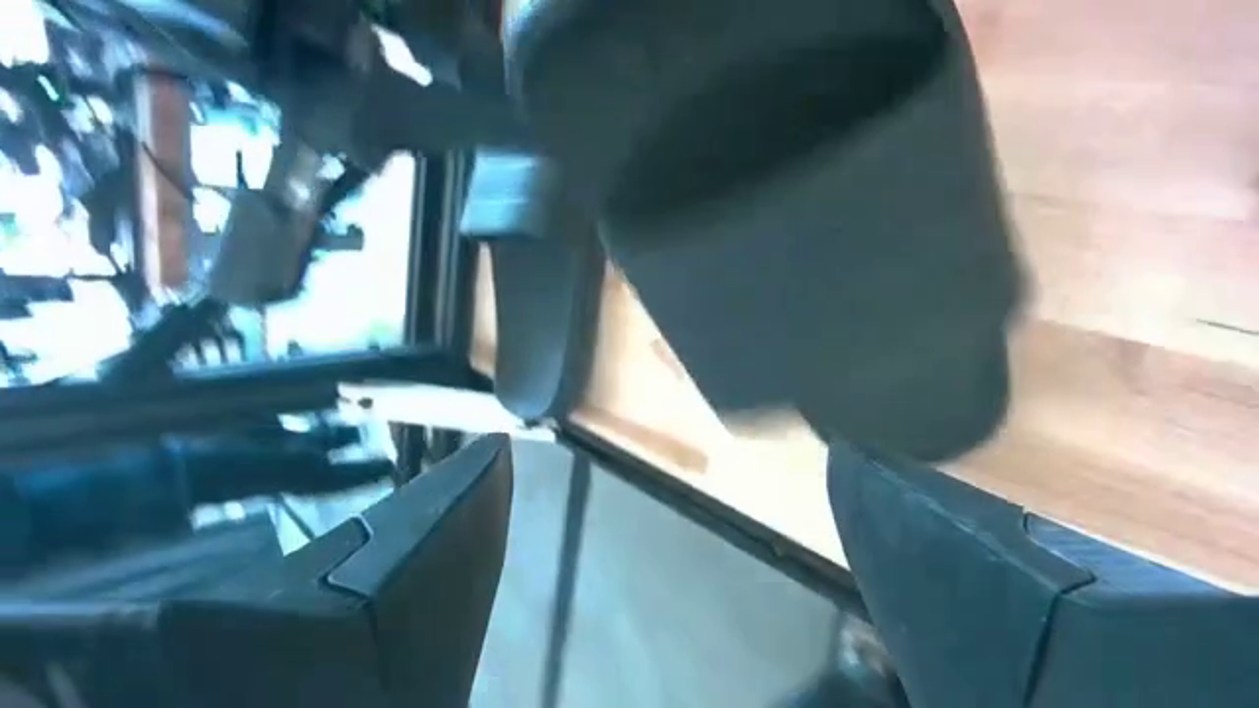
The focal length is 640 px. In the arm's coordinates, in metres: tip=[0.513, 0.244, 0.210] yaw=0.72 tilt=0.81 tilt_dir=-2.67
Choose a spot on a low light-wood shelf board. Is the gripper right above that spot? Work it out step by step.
Low light-wood shelf board: at (1122, 77)
Spot straight below the gripper: (1022, 337)
Gap right in the picture ~ 0.021 m
Gap up in the picture ~ 0.094 m
Picture right, in the arm's axes = (cos(yaw), sin(yaw)) = (cos(0.72), sin(0.72)) = (0.752, 0.659)
Picture up, in the arm's axes = (-sin(yaw), cos(yaw)) = (-0.659, 0.752)
Move = gap right * picture right + gap up * picture up = 0.021 * (0.752, 0.659) + 0.094 * (-0.659, 0.752) = (-0.046, 0.085) m
Target = tip + move = (0.513, 0.244) + (-0.046, 0.085) = (0.467, 0.329) m
Length of the move = sqrt((-0.046)**2 + 0.085**2) = 0.097 m
Lined up (within 0.02 m)? 0.097 >= 0.02, so no
